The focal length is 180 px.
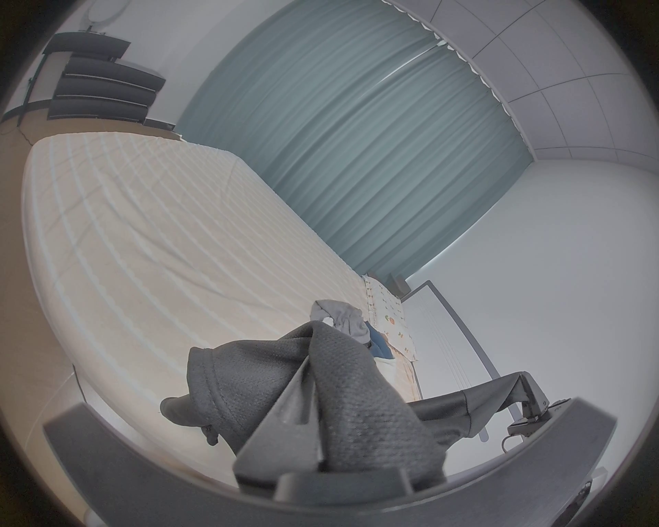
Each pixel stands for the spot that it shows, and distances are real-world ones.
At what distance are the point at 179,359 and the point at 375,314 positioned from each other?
40.97 inches

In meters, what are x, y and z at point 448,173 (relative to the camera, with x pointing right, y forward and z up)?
(1.173, 1.419, 0.872)

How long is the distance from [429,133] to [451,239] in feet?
3.58

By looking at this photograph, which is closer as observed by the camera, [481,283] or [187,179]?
[187,179]

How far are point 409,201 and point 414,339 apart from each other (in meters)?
1.23

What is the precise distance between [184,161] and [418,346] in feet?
5.79

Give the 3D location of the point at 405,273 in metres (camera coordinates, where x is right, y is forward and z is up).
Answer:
(0.861, 1.886, -0.112)

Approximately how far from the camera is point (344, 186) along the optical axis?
1.59 meters

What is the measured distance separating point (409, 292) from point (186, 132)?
122.64 inches

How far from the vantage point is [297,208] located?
5.634ft

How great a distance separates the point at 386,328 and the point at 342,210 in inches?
45.01

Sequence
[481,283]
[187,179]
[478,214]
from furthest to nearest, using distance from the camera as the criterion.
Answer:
1. [478,214]
2. [481,283]
3. [187,179]

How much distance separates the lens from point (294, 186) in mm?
1637

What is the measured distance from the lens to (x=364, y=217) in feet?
5.51

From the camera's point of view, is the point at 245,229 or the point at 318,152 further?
the point at 318,152

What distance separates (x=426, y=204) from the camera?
5.130ft

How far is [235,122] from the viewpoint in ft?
4.67

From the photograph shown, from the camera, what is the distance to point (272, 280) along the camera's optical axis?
643 millimetres

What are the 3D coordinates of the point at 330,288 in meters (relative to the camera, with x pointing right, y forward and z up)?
(0.009, 0.974, -0.136)

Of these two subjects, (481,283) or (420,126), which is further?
(420,126)

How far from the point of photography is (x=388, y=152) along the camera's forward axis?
142.8 cm

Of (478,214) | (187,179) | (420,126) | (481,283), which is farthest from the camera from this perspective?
(478,214)

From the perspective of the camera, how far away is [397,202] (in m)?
1.59
